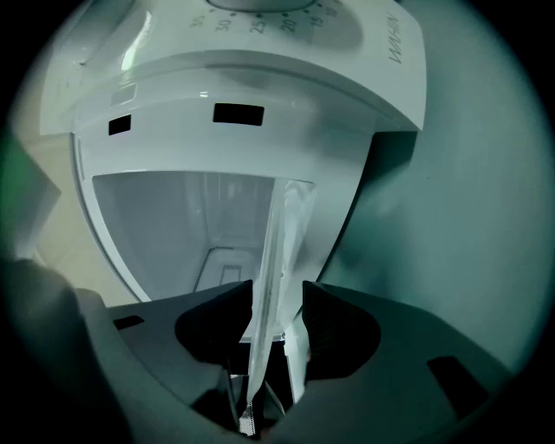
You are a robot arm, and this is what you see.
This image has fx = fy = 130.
### What's the camera depth reading for the spot at (345, 206)?
A) 8.3 centimeters
B) 3.7 centimeters
C) 5.6 centimeters
D) 2.5 centimeters
A

### Estimate how far from the lens the spot at (383, 205) is.
A) 11.3 centimeters
B) 7.5 centimeters
C) 5.0 centimeters
B

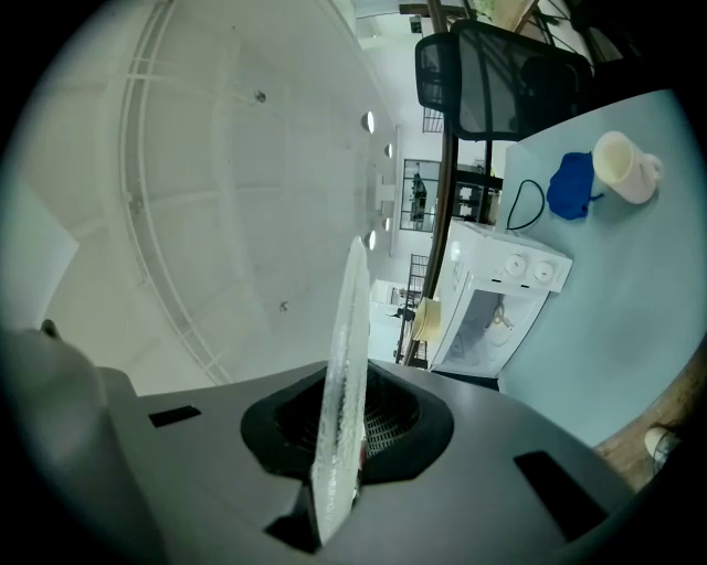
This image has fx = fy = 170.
### What's the camera depth reading for the spot at (444, 277)?
A) 90.9 centimeters
B) 51.2 centimeters
C) 161.5 centimeters
B

### Estimate how far from the lens the spot at (503, 267) is.
A) 8.0 centimeters
B) 4.4 centimeters
C) 14.7 centimeters
D) 26.7 centimeters
D

